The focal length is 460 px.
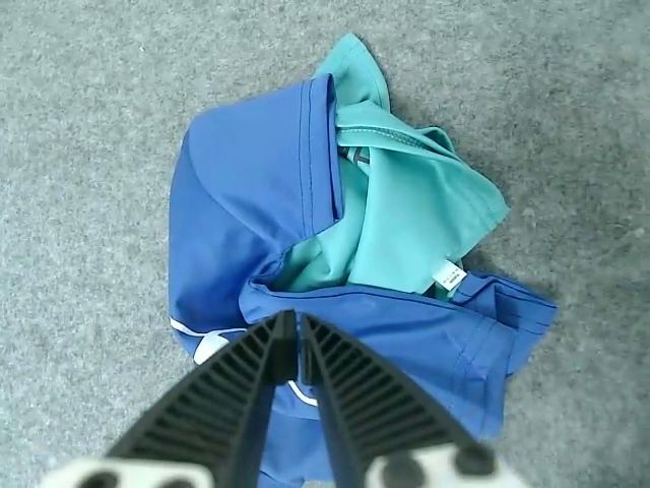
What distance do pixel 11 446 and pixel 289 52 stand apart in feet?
1.243

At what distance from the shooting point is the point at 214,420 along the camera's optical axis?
0.090m

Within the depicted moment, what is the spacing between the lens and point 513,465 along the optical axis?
0.268 m

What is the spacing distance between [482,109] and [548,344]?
0.149m

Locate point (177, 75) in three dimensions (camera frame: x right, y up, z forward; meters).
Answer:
(-0.113, 0.131, 0.357)

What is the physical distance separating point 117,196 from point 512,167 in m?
0.289

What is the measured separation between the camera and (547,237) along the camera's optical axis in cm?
27.5

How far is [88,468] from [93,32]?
1.336 feet

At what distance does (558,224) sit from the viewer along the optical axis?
27.4 centimetres

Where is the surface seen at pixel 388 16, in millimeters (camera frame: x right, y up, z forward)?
(45, 156, 315)

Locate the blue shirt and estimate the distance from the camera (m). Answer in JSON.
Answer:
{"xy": [255, 173], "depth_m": 0.256}

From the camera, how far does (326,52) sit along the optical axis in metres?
0.324

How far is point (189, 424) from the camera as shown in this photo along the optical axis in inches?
3.49

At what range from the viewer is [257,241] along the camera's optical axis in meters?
0.266

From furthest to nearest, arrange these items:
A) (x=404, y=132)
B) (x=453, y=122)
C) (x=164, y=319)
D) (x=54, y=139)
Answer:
1. (x=54, y=139)
2. (x=164, y=319)
3. (x=453, y=122)
4. (x=404, y=132)

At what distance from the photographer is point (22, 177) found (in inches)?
15.31

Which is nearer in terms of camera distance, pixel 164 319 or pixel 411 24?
pixel 411 24

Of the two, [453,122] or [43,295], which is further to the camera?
[43,295]
